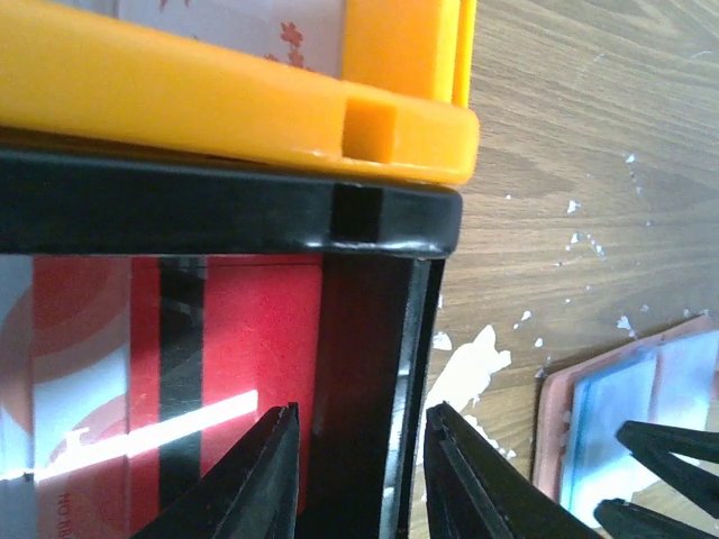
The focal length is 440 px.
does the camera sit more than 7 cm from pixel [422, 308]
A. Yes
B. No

A.

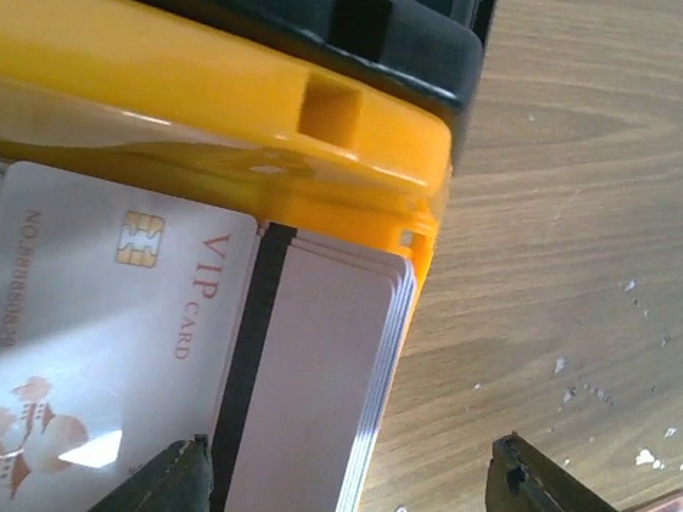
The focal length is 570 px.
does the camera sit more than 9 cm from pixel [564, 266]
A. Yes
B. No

A.

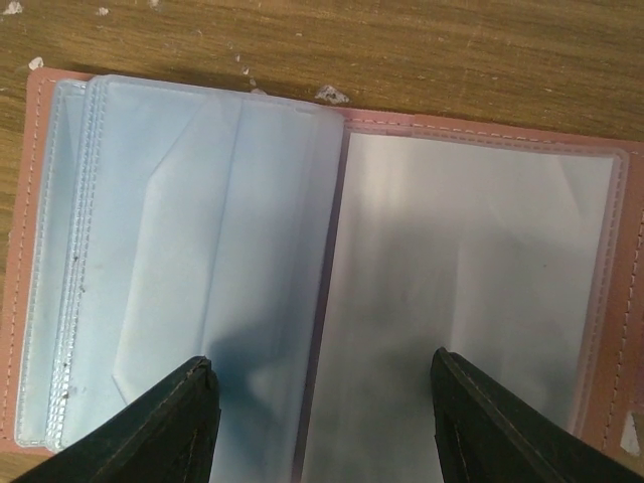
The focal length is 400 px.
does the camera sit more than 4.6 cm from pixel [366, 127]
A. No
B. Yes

B.

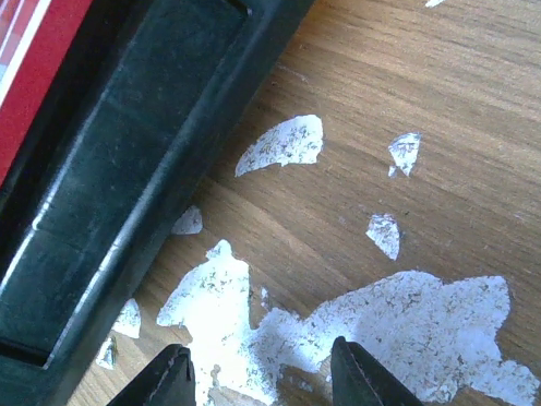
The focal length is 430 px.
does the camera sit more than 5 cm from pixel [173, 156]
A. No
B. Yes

B.

